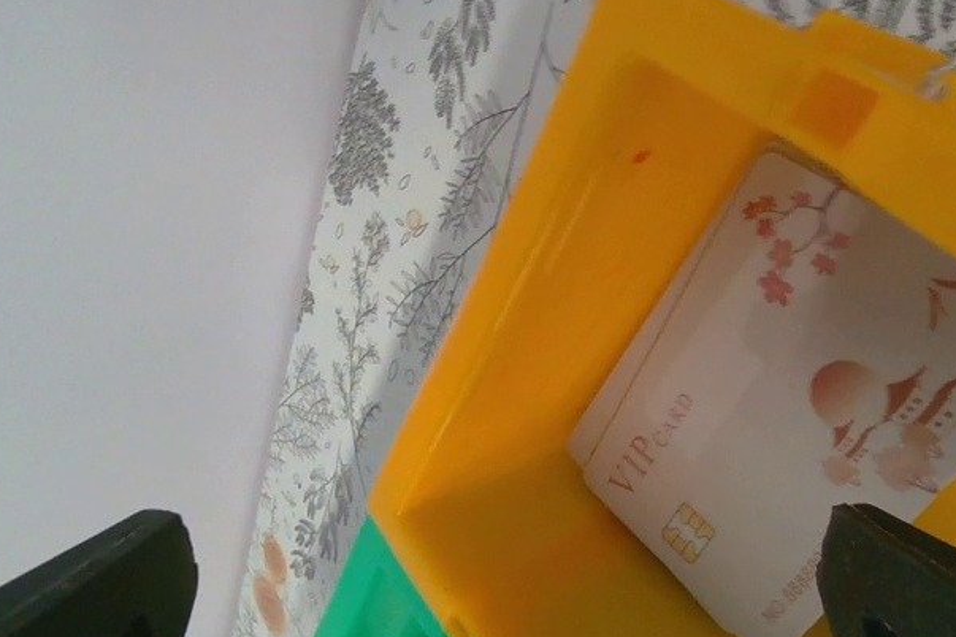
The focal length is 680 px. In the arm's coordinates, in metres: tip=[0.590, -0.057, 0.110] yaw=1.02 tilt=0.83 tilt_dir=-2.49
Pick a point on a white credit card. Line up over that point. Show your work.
White credit card: pixel (807, 393)
Spot straight below the gripper: (719, 442)
Error right in the picture: about 0.015 m
Error up in the picture: about 0.013 m
Picture right, in the arm's axes = (cos(yaw), sin(yaw)) = (cos(1.02), sin(1.02)) = (0.523, 0.852)
Picture up, in the arm's axes = (-sin(yaw), cos(yaw)) = (-0.852, 0.523)
Move = error right * picture right + error up * picture up = 0.015 * (0.523, 0.852) + 0.013 * (-0.852, 0.523) = (-0.003, 0.020) m
Goal = tip + move = (0.590, -0.057) + (-0.003, 0.020) = (0.587, -0.037) m
Distance to move = sqrt((-0.003)^2 + 0.020^2) = 0.02022 m
Lined up to begin with (within 0.02 m)? 0.02022 >= 0.02, so no
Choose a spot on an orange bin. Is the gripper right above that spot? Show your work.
Orange bin: pixel (538, 442)
Spot straight below the gripper: (719, 442)
Error right in the picture: about -0.037 m
Error up in the picture: about -0.006 m
Picture right, in the arm's axes = (cos(yaw), sin(yaw)) = (cos(1.02), sin(1.02)) = (0.523, 0.852)
Picture up, in the arm's axes = (-sin(yaw), cos(yaw)) = (-0.852, 0.523)
Move = error right * picture right + error up * picture up = -0.037 * (0.523, 0.852) + (-0.006) * (-0.852, 0.523) = (-0.014, -0.035) m
Goal = tip + move = (0.590, -0.057) + (-0.014, -0.035) = (0.576, -0.092) m
Distance to move = sqrt((-0.014)^2 + (-0.035)^2) = 0.038 m
Lined up (within 0.02 m)? 0.038 >= 0.02, so no
